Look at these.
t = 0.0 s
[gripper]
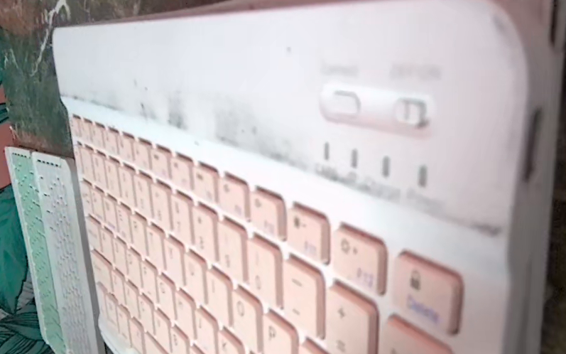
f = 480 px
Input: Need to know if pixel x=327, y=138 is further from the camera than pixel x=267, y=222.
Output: no
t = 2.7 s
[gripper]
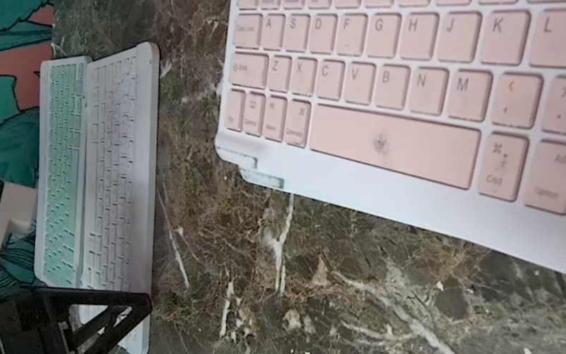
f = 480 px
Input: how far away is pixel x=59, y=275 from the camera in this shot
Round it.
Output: 59 cm or so.
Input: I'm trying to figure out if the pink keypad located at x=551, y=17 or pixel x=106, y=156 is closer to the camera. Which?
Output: The closer one is the pink keypad located at x=551, y=17.
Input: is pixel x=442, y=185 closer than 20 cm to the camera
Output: yes
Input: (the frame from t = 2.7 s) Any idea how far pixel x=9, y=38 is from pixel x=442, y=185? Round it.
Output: Around 67 cm.
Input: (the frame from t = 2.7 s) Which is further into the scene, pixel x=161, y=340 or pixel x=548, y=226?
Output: The farther one is pixel x=161, y=340.
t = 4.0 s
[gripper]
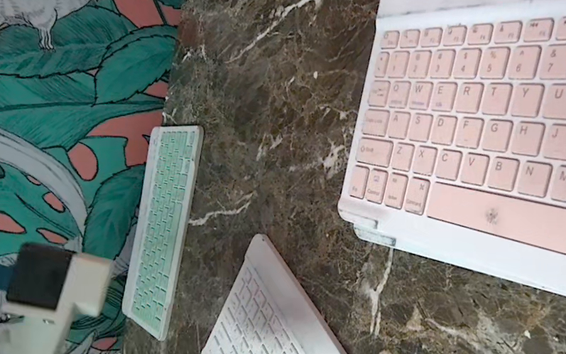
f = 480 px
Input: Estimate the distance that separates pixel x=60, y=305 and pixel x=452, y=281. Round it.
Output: Estimated: 22 cm.
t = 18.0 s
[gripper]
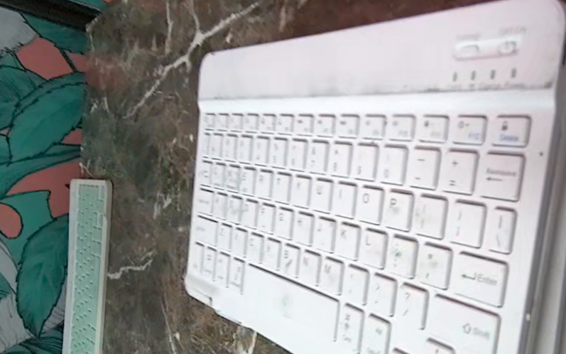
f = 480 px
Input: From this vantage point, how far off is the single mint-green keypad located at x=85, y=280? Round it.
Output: Around 68 cm.
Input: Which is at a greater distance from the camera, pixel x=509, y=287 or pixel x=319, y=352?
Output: Pixel x=319, y=352, by depth.
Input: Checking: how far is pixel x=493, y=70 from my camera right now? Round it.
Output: Looks like 16 cm.
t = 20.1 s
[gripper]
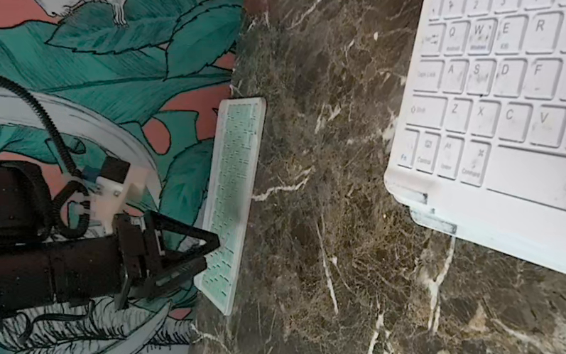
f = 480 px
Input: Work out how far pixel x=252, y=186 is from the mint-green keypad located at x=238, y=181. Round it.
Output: They're about 4 cm apart.
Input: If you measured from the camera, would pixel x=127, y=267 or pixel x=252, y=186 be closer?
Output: Pixel x=127, y=267 is in front.
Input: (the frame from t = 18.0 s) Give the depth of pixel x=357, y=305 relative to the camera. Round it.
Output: About 21 cm from the camera.
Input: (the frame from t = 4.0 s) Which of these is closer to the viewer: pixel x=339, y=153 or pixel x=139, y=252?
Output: Going with pixel x=339, y=153.
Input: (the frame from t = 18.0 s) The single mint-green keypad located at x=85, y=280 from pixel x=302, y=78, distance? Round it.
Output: 54 cm or so.
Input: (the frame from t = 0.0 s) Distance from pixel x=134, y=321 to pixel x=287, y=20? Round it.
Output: My estimate is 17 cm.
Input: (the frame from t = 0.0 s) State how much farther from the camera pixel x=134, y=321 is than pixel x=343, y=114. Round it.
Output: It's 14 cm farther away.
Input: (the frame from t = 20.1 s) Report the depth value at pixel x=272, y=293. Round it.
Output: 48 cm, roughly.
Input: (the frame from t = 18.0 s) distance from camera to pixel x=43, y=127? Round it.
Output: Pixel x=43, y=127 sits about 78 cm away.
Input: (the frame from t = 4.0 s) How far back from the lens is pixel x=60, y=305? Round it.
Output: 28 cm from the camera.
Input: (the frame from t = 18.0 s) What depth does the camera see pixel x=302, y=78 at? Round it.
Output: I'd estimate 25 cm.
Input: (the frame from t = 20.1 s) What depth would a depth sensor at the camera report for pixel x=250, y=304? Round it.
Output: Maybe 53 cm.
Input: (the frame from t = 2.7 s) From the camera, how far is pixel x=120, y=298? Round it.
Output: 39 cm, roughly.
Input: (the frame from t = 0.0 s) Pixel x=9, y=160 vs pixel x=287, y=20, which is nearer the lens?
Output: I'd say pixel x=287, y=20.
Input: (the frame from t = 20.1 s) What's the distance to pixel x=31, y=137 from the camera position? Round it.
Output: 67 cm, roughly.
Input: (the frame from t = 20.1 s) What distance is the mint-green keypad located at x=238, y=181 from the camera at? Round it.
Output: The camera is 60 cm from the mint-green keypad located at x=238, y=181.
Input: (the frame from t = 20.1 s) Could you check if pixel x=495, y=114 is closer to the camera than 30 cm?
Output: yes
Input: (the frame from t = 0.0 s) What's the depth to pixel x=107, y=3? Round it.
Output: It's roughly 33 cm from the lens.
